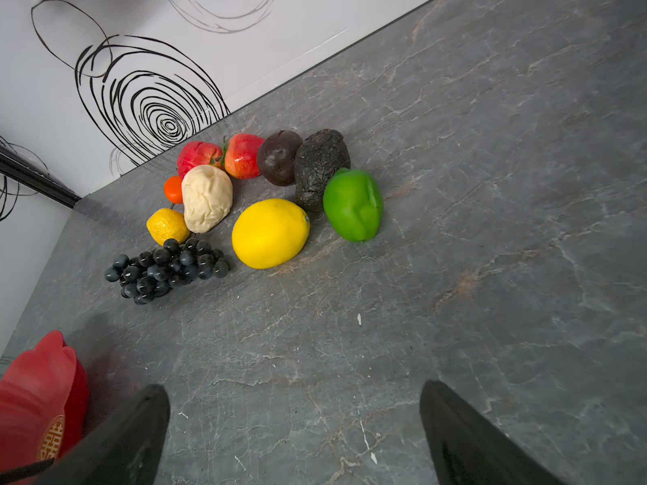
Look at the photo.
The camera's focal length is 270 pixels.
Taking horizontal pixel position as a number rising toward the right, does the smaller lemon seen at <165, 224> score lower than the large lemon seen at <271, 231>?
yes
Scanning the picture left to right like English text, which would you reach first, the smaller lemon seen at <165, 224> or the large lemon seen at <271, 231>?
the smaller lemon
